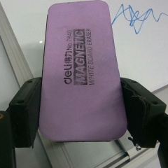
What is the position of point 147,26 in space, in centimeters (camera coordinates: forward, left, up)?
(26.4, -10.4, 9.4)

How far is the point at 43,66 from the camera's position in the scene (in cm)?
10.2

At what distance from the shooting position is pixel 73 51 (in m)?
0.11

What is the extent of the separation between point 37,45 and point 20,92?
121mm

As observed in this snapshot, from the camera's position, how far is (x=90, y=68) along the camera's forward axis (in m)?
0.10

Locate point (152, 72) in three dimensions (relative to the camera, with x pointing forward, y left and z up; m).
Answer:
(0.214, -0.090, 0.015)

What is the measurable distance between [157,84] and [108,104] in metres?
0.14

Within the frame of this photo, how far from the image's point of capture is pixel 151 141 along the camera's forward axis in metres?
0.08

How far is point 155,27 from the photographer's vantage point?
0.884ft

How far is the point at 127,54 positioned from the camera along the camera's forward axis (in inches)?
8.63

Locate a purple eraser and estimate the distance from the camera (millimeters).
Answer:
[82,70], 100 millimeters

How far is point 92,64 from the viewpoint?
0.10 m

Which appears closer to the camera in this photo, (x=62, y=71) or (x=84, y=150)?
(x=62, y=71)

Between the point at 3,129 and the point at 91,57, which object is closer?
the point at 3,129

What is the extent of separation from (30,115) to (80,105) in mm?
31

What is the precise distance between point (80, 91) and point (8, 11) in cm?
18.6

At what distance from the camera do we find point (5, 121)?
0.06 metres

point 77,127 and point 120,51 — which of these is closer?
point 77,127
